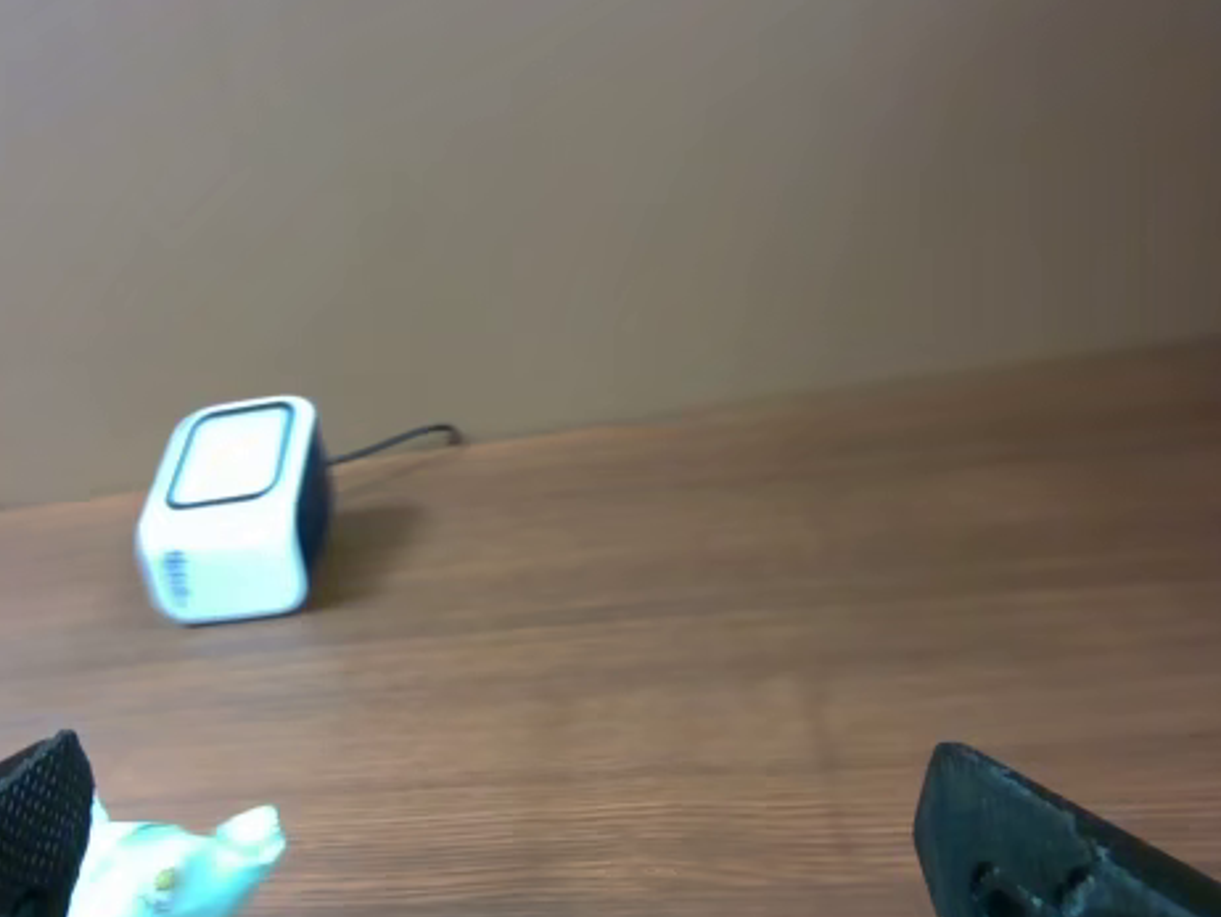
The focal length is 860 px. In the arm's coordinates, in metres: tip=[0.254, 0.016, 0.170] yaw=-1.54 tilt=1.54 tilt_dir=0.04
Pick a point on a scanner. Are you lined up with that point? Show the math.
Scanner: at (231, 511)
Going straight down, the gripper lands: below the picture
Gap right in the picture ≈ -0.176 m
Gap up in the picture ≈ 0.337 m
Picture right, in the arm's axes = (cos(yaw), sin(yaw)) = (cos(-1.54), sin(-1.54)) = (0.031, -1.000)
Picture up, in the arm's axes = (-sin(yaw), cos(yaw)) = (1.000, 0.031)
Move = gap right * picture right + gap up * picture up = -0.176 * (0.031, -1.000) + 0.337 * (1.000, 0.031) = (0.332, 0.186) m
Target = tip + move = (0.254, 0.016) + (0.332, 0.186) = (0.586, 0.202) m
Distance to move = sqrt(0.332^2 + 0.186^2) = 0.381 m
Lined up (within 0.02 m)? 0.381 >= 0.02, so no
